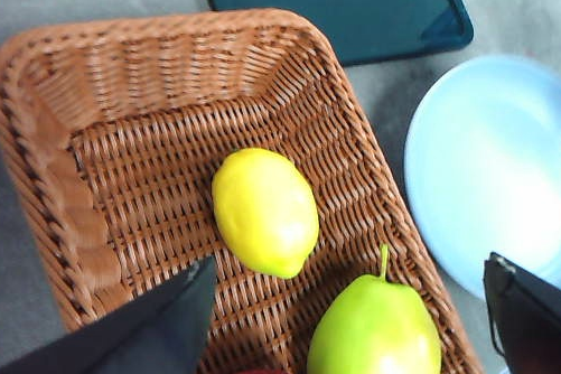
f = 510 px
Which way does the yellow lemon located at 265,212 slide in the picture if it's pulled toward the large green pear located at 375,354, right or left? Answer: right
If the robot exchanged the positions of the large green pear located at 375,354 and the yellow lemon located at 265,212, would the large green pear located at 375,354 appear on the right or left of the yellow lemon located at 265,212? Answer: left
